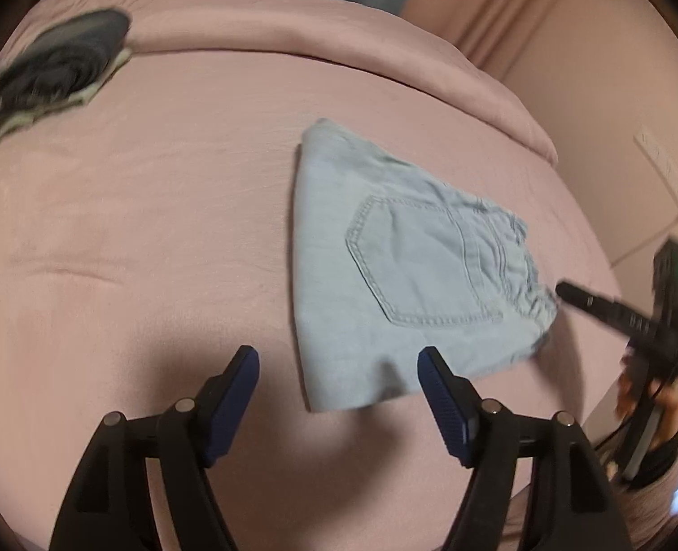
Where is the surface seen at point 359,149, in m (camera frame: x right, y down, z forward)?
(0.016, -0.097, 0.200)

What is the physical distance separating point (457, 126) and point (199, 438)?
1.460ft

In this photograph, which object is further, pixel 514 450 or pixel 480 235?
pixel 480 235

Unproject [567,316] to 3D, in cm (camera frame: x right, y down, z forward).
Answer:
(26.0, 4.4, 23.4)

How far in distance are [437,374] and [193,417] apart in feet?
0.27

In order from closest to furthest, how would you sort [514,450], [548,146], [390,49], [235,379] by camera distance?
[514,450], [235,379], [390,49], [548,146]

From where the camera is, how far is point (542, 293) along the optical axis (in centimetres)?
22.0

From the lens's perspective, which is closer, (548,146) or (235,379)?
(235,379)

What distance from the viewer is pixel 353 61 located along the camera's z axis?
12.23 inches

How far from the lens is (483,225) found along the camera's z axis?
8.87 inches

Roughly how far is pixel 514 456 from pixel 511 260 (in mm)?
213

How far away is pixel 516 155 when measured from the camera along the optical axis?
40.1 centimetres

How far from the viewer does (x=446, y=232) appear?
201 mm

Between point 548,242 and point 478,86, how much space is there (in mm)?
318

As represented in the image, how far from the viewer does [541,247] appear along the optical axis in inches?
10.67

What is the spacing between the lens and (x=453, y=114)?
0.37 m

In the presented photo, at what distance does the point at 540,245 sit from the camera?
10.73 inches

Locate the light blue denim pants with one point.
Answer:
[400, 274]

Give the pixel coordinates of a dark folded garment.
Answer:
(59, 67)
